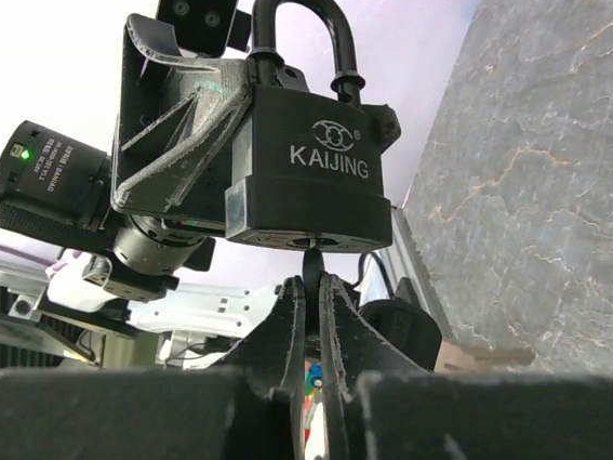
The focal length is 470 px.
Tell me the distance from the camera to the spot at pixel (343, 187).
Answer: 14.5 centimeters
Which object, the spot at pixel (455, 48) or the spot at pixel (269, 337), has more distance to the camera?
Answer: The spot at pixel (455, 48)
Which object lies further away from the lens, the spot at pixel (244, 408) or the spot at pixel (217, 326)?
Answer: The spot at pixel (217, 326)
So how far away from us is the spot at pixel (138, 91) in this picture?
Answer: 21.0 centimeters
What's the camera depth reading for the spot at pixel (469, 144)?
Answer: 50.0 centimeters
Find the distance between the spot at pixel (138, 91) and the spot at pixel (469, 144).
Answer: 38.6 centimeters
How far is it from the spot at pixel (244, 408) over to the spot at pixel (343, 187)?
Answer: 11.0 centimeters
